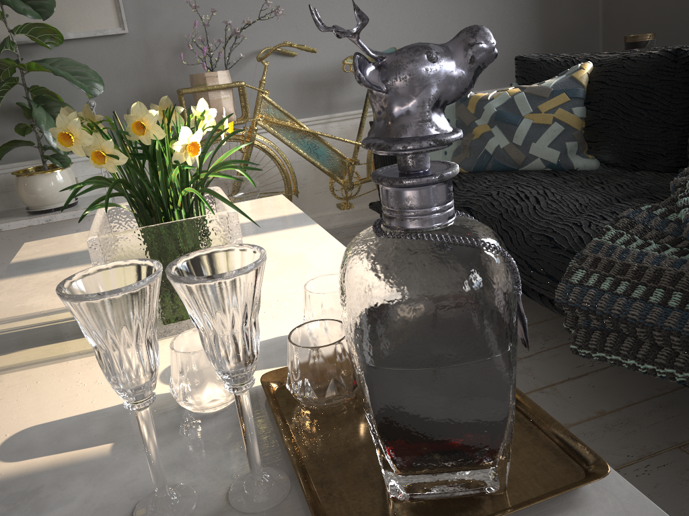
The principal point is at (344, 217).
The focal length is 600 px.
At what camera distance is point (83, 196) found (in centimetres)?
278

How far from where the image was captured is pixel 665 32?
3052 millimetres

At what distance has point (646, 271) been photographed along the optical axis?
121 centimetres

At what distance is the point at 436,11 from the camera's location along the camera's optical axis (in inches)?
123

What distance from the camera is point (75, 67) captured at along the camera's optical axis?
2444 mm

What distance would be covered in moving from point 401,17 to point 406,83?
9.23ft

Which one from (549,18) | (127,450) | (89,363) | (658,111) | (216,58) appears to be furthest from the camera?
(549,18)

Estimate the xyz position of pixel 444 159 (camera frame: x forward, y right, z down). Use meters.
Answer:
(2.35, 0.40, -0.23)

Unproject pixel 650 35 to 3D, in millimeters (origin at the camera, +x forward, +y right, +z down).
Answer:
(2763, 1419, -846)

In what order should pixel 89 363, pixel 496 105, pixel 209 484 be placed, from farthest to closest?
pixel 496 105 > pixel 89 363 > pixel 209 484

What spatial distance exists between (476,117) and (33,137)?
1.94 m

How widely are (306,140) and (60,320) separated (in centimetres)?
195

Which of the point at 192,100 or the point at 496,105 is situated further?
the point at 192,100

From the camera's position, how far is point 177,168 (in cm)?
86

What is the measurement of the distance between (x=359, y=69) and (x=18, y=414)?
0.61 m

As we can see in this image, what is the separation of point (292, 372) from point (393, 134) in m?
0.32

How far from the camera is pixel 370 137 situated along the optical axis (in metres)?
0.47

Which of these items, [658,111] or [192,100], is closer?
[658,111]

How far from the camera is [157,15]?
272 cm

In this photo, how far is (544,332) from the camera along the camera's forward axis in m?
1.81

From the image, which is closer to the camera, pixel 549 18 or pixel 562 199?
pixel 562 199

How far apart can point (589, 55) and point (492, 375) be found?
2.05m

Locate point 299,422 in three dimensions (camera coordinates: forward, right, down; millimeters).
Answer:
(637, -49, 219)
